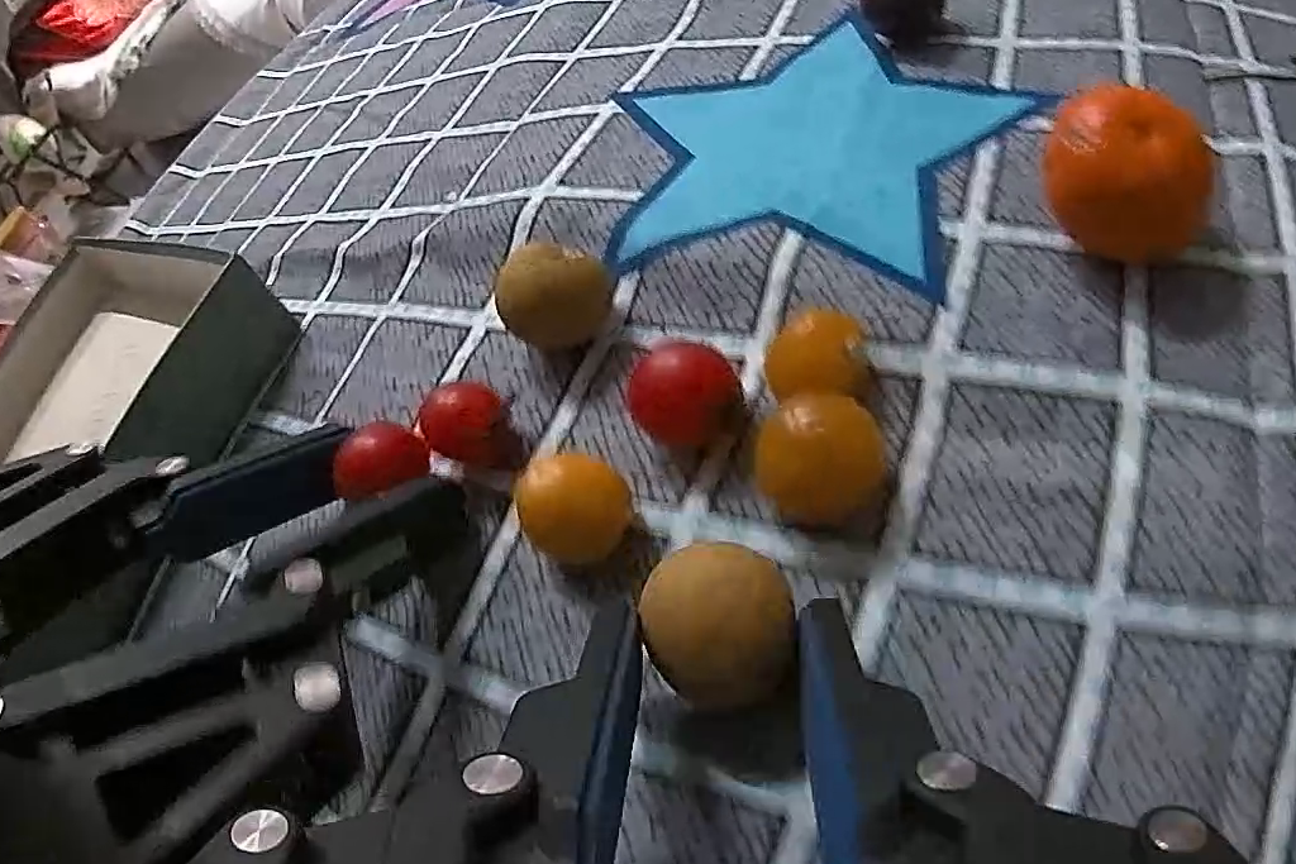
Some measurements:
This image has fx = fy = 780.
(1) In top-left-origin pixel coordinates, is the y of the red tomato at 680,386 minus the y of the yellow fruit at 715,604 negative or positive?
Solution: negative
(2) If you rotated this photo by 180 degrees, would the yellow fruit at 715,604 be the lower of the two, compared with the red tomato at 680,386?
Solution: no
